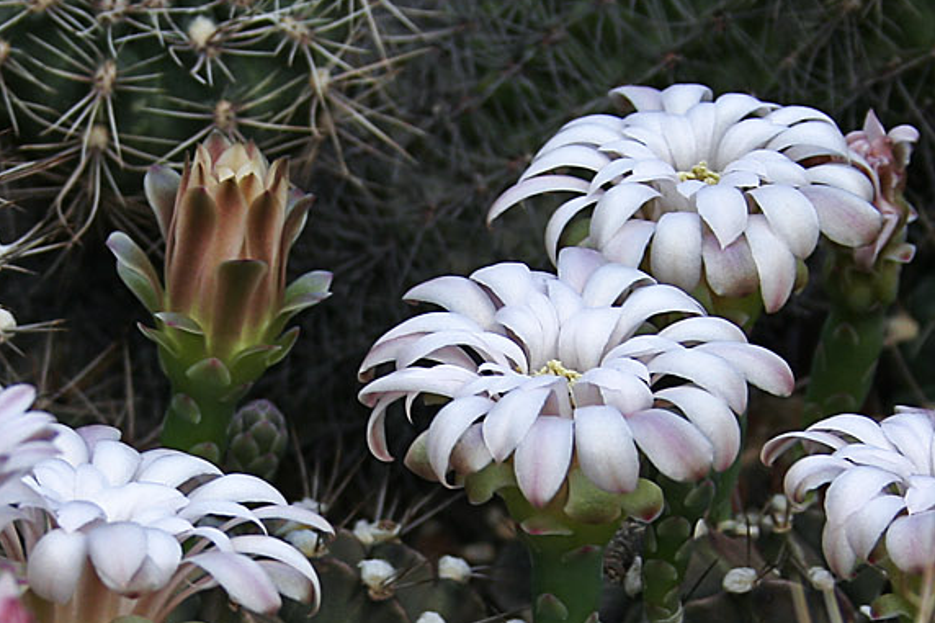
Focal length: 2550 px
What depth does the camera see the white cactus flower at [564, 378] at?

24.6 centimeters

